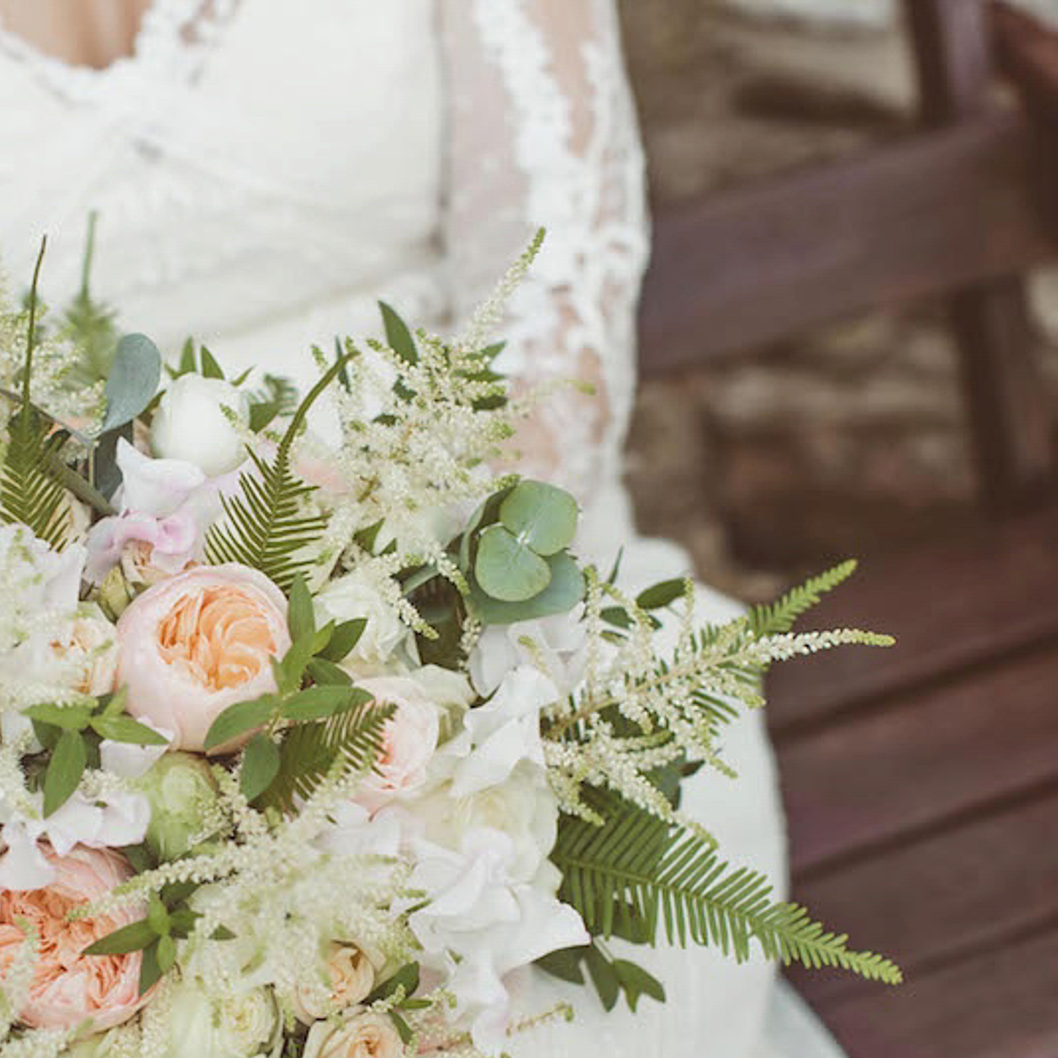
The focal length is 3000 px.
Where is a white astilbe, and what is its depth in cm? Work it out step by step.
Position in the image: (663, 697)
Opposite edges: (548, 762), (869, 631)
Apparent size = sqrt((869 - 548)**2 + (762 - 631)**2) = 347 px
Real size ~ 12.1 cm
Depth = focal length * real size / apparent size = 3000 * 12.1 / 347 = 104.6 cm
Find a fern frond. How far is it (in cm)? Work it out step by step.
Position in the image: (689, 894)
Opposite edges: (558, 843), (900, 977)
Apparent size = sqrt((900 - 558)**2 + (977 - 843)**2) = 367 px
Real size ~ 13.1 cm
Depth = focal length * real size / apparent size = 3000 * 13.1 / 367 = 107.1 cm
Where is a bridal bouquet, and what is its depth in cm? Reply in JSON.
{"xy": [182, 801], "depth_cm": 98.3}
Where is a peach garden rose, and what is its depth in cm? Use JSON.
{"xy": [52, 940], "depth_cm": 98.4}
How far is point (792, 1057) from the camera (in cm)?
136.6
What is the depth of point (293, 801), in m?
0.991
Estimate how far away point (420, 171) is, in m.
1.422
